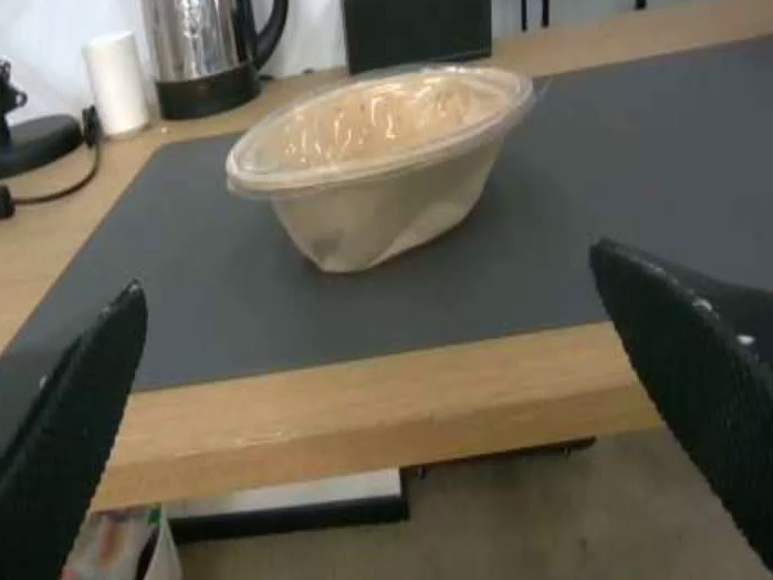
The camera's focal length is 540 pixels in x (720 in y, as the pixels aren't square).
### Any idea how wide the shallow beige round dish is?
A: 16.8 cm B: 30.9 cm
A

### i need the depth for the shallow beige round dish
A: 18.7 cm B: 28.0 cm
B

